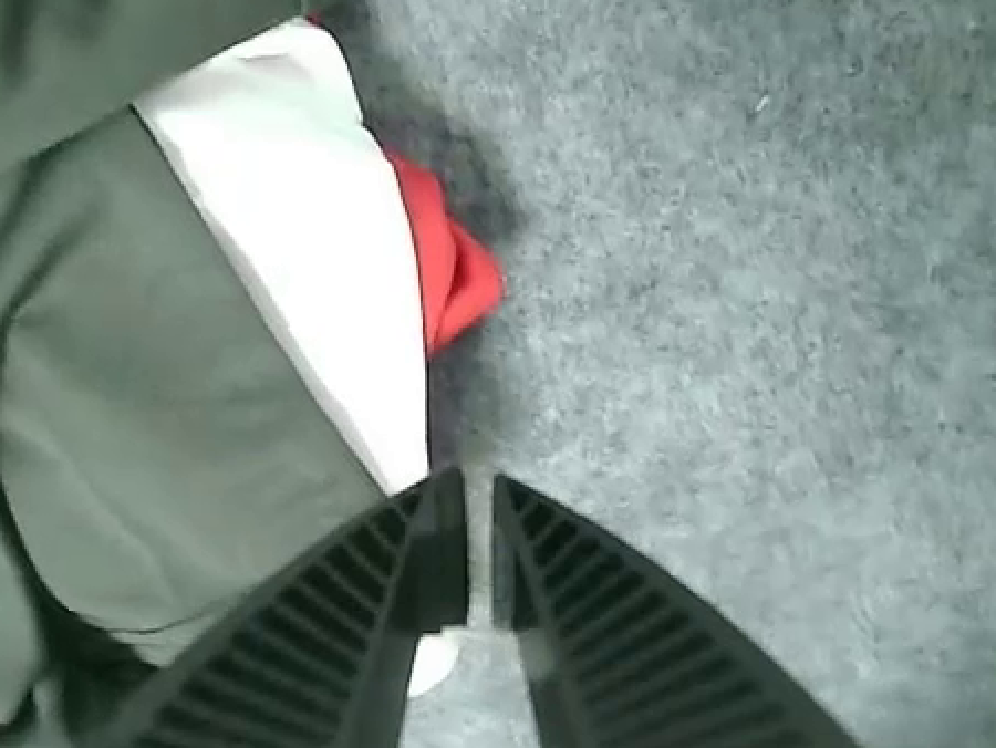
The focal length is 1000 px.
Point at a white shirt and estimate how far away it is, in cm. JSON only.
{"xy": [322, 264], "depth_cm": 17.2}
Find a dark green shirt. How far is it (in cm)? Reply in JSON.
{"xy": [109, 395], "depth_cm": 17.3}
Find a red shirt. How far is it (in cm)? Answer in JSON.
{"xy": [452, 273], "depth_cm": 18.2}
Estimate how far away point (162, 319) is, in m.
0.170
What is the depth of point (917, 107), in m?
0.193
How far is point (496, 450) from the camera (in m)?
0.212
